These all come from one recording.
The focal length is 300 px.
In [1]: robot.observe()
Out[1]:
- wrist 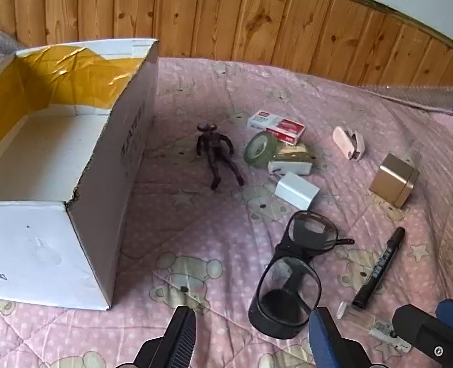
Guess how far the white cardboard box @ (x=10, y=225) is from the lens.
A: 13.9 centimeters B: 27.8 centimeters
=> A: 13.9 centimeters
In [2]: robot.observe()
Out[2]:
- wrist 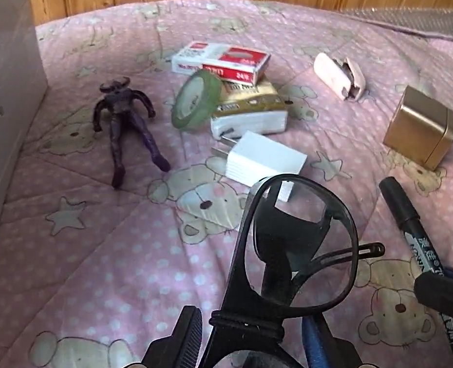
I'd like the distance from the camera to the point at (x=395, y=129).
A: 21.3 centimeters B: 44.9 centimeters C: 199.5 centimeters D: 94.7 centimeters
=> A: 21.3 centimeters
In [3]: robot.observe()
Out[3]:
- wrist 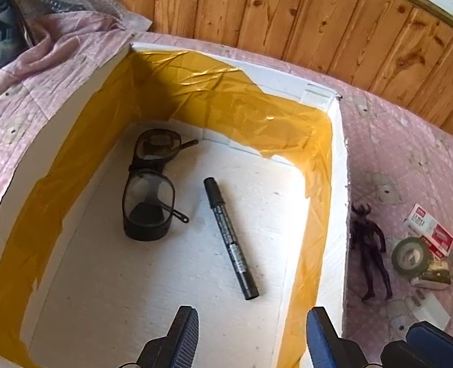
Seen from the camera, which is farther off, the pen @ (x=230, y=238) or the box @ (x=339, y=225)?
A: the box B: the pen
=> B: the pen
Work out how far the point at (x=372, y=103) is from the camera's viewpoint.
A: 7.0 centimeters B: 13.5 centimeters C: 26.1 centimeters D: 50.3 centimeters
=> D: 50.3 centimeters
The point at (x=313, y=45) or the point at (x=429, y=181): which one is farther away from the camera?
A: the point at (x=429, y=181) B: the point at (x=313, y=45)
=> B: the point at (x=313, y=45)
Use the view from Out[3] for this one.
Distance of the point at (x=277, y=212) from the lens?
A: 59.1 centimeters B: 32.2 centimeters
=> B: 32.2 centimeters
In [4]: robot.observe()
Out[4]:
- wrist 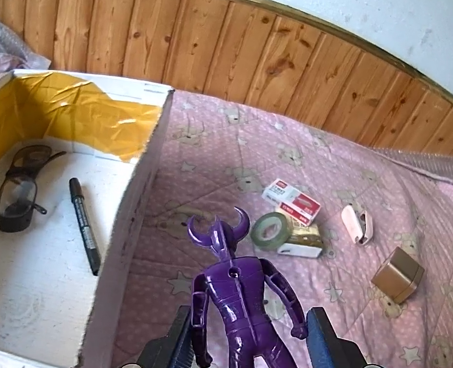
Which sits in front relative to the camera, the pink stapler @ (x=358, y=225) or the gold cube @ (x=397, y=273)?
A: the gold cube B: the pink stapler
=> A: the gold cube
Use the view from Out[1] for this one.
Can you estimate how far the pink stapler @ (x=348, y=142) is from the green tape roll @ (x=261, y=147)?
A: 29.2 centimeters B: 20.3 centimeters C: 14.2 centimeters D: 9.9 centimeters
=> C: 14.2 centimeters
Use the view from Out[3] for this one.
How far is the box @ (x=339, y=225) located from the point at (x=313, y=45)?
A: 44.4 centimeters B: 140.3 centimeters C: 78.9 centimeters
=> A: 44.4 centimeters
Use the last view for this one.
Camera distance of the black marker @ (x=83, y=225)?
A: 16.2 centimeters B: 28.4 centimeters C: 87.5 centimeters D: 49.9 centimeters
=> B: 28.4 centimeters
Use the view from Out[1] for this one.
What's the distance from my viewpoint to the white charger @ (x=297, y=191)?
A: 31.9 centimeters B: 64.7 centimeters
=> A: 31.9 centimeters
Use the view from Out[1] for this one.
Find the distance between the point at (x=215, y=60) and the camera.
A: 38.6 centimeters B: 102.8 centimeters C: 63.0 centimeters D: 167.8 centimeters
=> C: 63.0 centimeters
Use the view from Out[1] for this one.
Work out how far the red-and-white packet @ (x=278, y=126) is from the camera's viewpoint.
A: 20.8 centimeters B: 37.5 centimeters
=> B: 37.5 centimeters
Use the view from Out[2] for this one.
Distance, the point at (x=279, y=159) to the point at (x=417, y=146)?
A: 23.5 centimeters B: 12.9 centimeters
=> B: 12.9 centimeters
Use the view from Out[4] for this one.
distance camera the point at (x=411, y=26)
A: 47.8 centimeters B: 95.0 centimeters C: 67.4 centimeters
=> A: 47.8 centimeters
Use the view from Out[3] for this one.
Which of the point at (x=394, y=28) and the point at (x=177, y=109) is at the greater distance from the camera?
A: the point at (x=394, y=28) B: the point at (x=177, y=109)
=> A: the point at (x=394, y=28)
